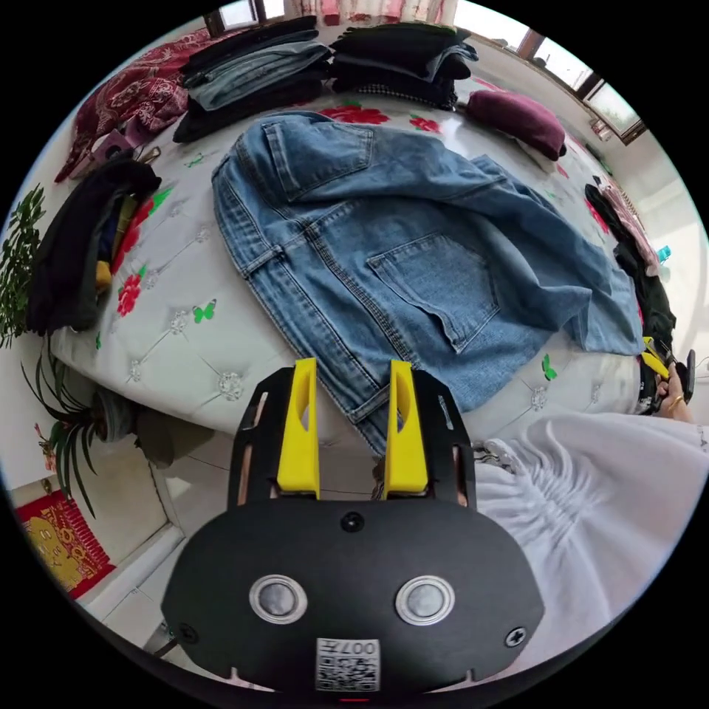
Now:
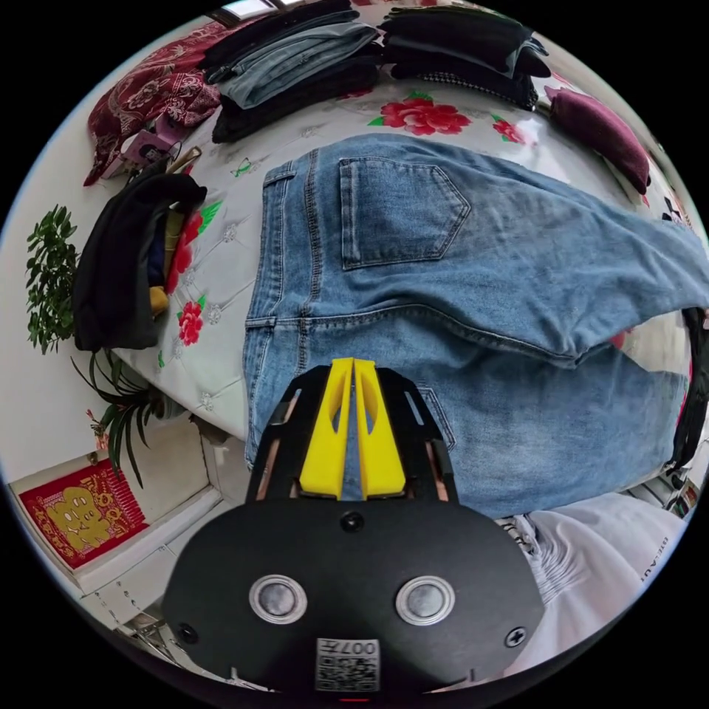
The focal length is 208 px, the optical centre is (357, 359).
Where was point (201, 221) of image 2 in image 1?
[152, 205]
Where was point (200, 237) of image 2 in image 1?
[149, 218]
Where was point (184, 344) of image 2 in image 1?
[120, 316]
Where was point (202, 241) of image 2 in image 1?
[151, 221]
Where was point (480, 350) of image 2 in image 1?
moved
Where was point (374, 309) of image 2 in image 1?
moved
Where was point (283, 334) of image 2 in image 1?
moved
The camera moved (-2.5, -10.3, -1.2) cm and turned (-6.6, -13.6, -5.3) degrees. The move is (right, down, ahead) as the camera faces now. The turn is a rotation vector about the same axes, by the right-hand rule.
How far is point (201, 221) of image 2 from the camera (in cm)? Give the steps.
Match in image 1: (152, 205)
Lens distortion: too large to triangulate
Depth by eye ~ 26.3 cm
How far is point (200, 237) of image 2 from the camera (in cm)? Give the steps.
Match in image 1: (149, 218)
Lens distortion: too large to triangulate
Depth by eye ~ 26.4 cm
